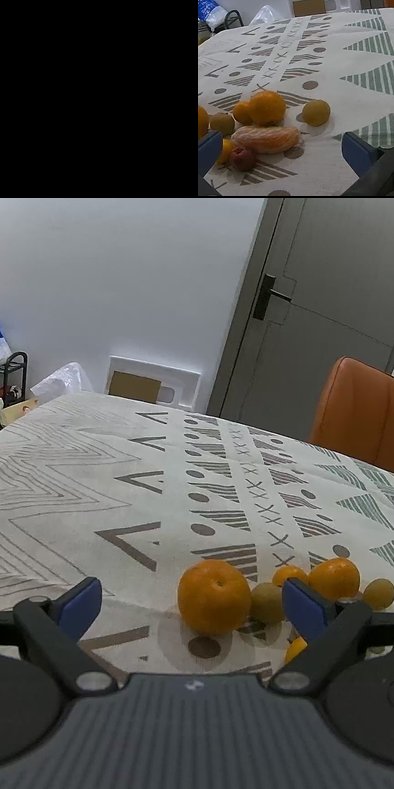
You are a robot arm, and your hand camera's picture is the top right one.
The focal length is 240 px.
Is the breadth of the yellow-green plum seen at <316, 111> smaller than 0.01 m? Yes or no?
no
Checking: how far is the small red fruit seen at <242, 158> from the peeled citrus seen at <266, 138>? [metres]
about 0.028 m
